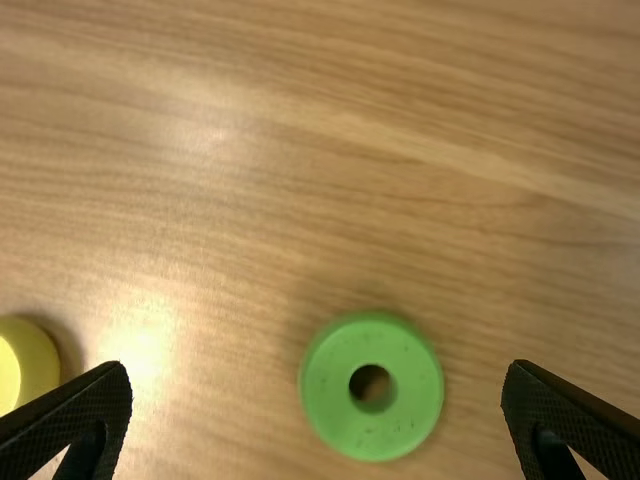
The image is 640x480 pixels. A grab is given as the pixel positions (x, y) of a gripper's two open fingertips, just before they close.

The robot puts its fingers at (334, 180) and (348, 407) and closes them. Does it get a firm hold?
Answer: No

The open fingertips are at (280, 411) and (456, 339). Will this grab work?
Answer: Yes

